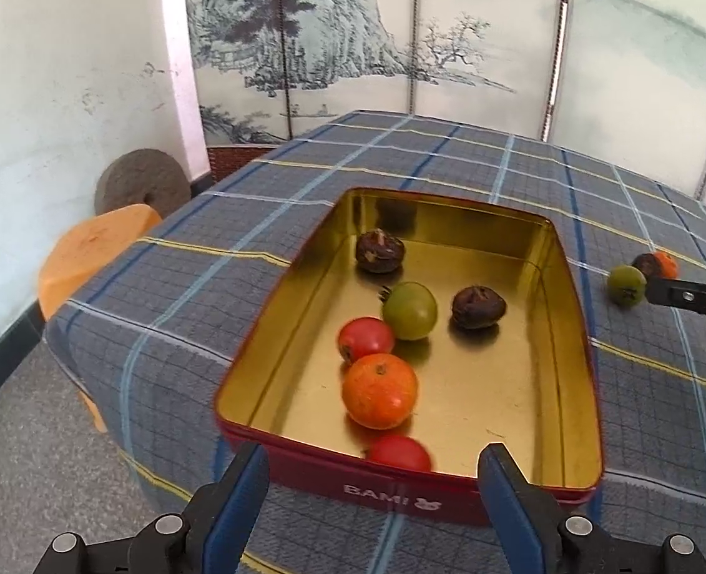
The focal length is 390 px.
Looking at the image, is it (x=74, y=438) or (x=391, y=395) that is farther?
(x=74, y=438)

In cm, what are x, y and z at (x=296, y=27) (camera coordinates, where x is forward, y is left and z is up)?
(115.9, 21.3, 95.5)

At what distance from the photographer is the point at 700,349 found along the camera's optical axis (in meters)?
0.228

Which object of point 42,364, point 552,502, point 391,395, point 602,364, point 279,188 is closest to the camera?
point 552,502

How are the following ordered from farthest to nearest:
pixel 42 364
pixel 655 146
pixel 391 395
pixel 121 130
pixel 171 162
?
pixel 171 162
pixel 121 130
pixel 42 364
pixel 655 146
pixel 391 395

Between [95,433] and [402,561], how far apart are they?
41.60 inches

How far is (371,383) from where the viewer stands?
0.183 metres

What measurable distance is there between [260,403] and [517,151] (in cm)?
57.5

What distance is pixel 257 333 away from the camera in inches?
7.55

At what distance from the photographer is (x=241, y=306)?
276mm

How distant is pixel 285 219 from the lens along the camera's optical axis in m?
0.378

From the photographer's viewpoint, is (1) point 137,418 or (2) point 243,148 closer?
(1) point 137,418

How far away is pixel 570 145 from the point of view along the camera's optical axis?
2.874 feet

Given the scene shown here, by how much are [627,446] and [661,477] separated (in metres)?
0.032

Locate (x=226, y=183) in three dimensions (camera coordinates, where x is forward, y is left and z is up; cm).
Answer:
(46.9, 16.3, 13.8)

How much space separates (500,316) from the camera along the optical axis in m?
0.244

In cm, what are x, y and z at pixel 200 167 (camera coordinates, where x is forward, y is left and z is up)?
(171.6, 73.9, 60.5)

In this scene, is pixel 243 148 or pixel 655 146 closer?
pixel 655 146

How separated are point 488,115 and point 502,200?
75.7cm

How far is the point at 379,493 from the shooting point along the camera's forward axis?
149 millimetres

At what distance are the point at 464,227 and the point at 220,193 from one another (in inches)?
11.59

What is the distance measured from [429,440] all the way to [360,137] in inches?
20.77

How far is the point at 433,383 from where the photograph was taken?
0.218 meters
